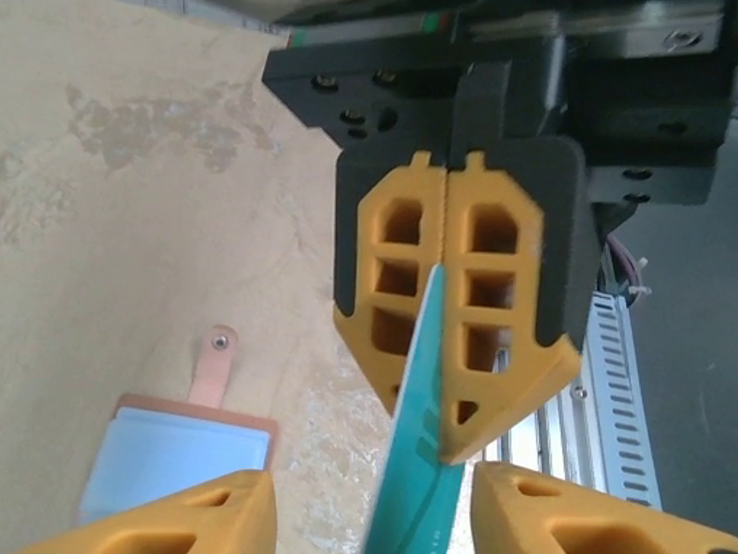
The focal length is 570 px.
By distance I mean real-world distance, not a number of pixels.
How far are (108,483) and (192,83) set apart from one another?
1.267ft

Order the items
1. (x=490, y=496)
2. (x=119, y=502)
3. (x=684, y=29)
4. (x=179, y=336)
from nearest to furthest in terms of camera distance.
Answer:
1. (x=490, y=496)
2. (x=684, y=29)
3. (x=119, y=502)
4. (x=179, y=336)

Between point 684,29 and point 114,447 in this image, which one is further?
point 114,447

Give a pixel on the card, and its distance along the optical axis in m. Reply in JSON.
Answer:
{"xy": [413, 518], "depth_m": 0.111}

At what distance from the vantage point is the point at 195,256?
43.9cm

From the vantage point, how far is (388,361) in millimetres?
126

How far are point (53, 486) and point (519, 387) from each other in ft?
1.054

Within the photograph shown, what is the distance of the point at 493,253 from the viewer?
0.121 metres

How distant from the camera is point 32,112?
0.492m

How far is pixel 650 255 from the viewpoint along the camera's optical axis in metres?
0.536

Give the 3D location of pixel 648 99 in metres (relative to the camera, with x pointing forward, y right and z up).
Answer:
(0.122, 0.060, 0.038)

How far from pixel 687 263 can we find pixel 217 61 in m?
0.507

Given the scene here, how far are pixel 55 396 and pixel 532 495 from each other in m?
0.359

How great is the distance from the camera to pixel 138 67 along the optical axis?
553 millimetres

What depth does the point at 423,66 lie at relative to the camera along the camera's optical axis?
0.390ft

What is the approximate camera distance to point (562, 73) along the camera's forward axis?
0.110m

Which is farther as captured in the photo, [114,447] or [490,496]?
[114,447]

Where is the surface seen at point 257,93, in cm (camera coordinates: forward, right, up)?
(56.4, -11.1, 18.2)
